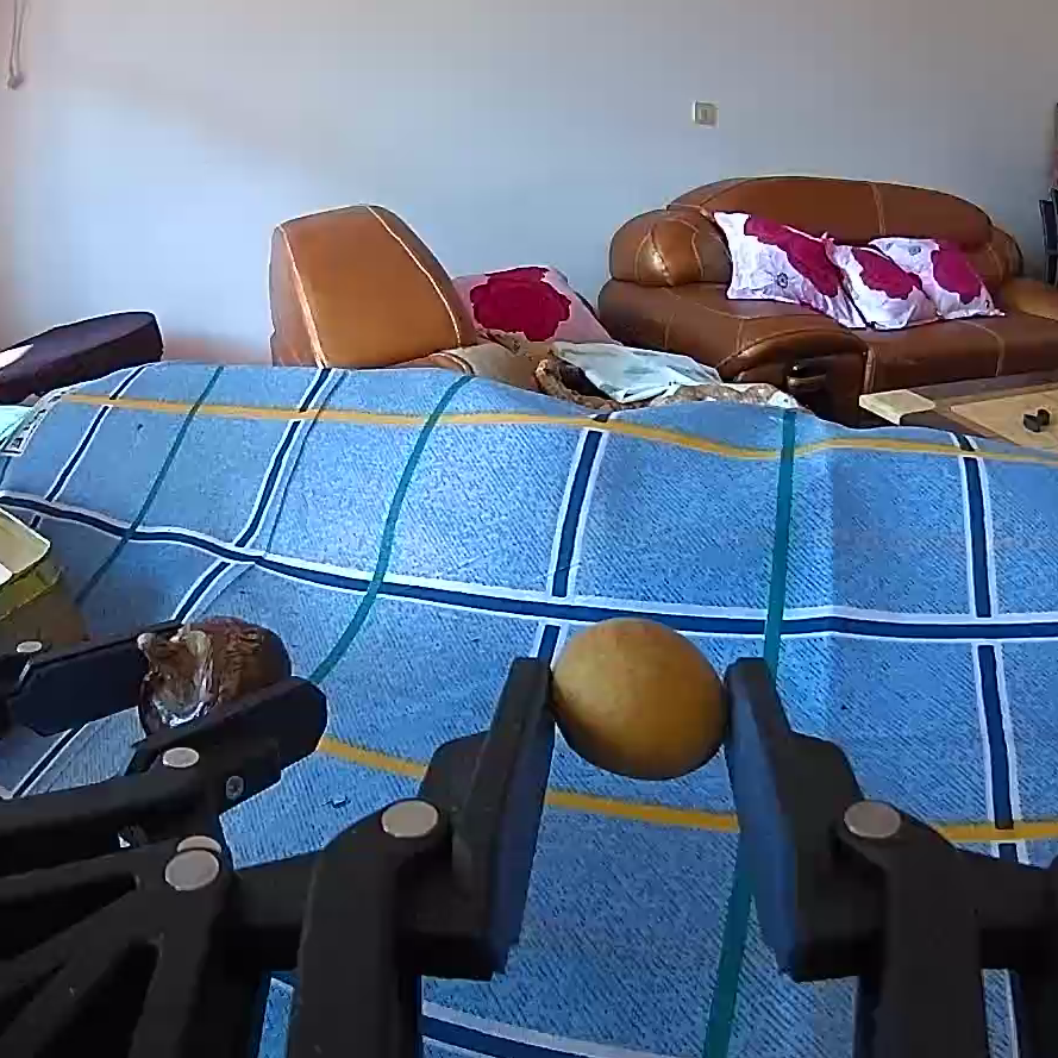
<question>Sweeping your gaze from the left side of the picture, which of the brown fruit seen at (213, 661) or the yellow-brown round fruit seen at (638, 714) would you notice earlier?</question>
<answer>The brown fruit.</answer>
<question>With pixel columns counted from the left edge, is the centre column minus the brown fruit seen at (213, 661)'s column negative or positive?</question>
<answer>Positive.</answer>
